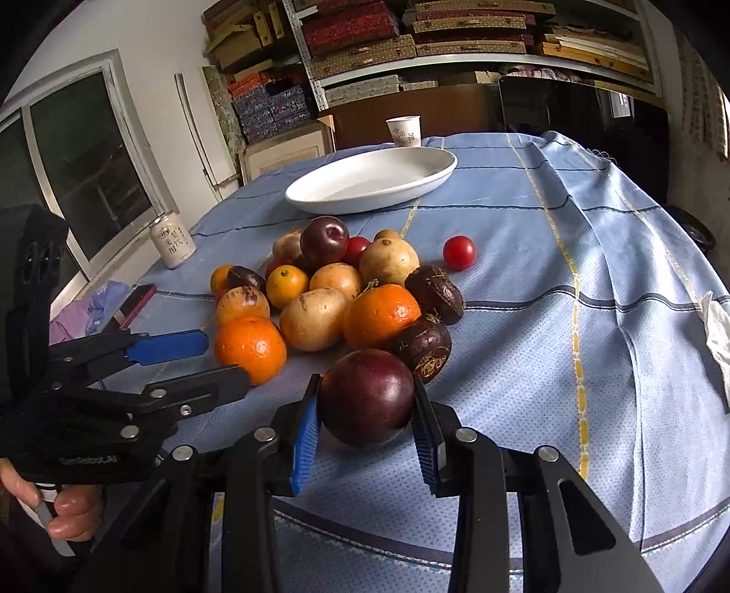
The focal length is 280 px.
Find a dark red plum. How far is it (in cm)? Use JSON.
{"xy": [367, 396], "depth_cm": 9.5}
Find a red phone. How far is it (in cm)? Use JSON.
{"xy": [137, 299], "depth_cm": 34.4}
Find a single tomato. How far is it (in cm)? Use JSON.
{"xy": [460, 252], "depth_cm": 20.5}
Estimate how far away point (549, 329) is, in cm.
14.1
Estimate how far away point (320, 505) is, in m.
0.102
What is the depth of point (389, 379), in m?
0.099
